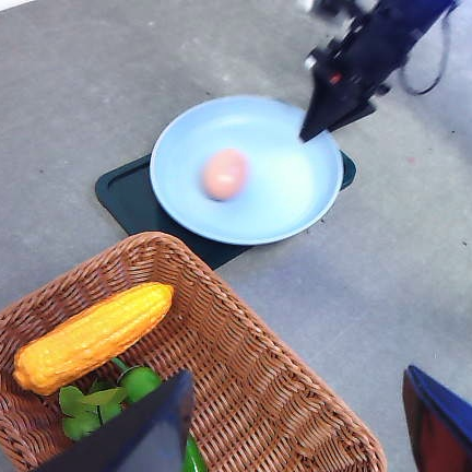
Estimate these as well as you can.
**Question:** In a mirror-image copy of this picture, where would the egg at [224, 174] be relative to the yellow corn cob: right or left?
**Answer:** left

**Question:** If the yellow corn cob is struck on the side facing toward the egg at [224, 174], which way does it get knocked from the camera's view, left or right?
**Answer:** left

**Question:** I want a half-size crop that includes the part of the black tray at [122, 190]. Which half do I discard, left or right?
**Answer:** right

**Question:** If this photo were turned upside down, which would then appear higher in it: the egg at [224, 174] or the yellow corn cob?
**Answer:** the yellow corn cob

